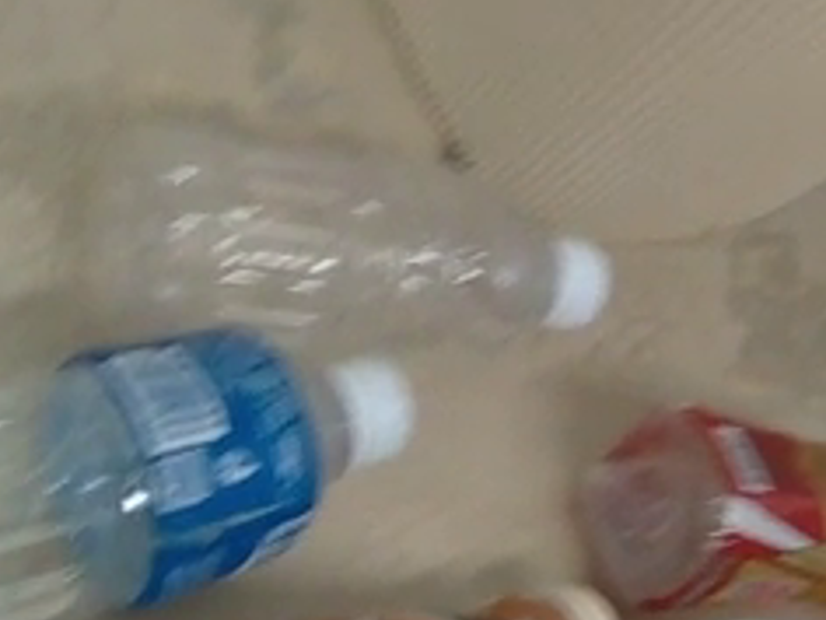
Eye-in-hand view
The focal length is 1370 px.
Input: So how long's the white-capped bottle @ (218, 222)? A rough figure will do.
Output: 16 cm
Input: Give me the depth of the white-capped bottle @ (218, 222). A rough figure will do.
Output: 38 cm
